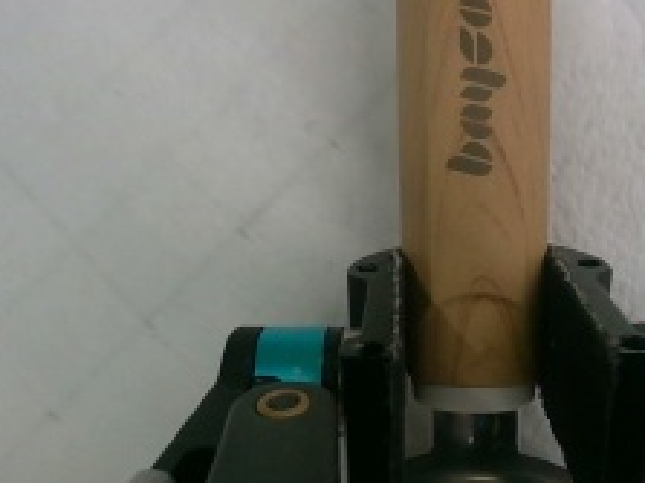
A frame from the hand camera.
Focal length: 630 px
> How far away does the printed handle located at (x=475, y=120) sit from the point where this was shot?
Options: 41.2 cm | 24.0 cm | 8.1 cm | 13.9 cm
8.1 cm
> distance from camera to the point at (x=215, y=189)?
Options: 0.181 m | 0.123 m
0.123 m
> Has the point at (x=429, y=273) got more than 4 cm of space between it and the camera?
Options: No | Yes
Yes
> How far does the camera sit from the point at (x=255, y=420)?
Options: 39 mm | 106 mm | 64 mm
64 mm
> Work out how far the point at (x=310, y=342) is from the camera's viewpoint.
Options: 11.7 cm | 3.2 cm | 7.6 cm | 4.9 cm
7.6 cm
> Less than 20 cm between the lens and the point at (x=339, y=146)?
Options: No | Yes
Yes
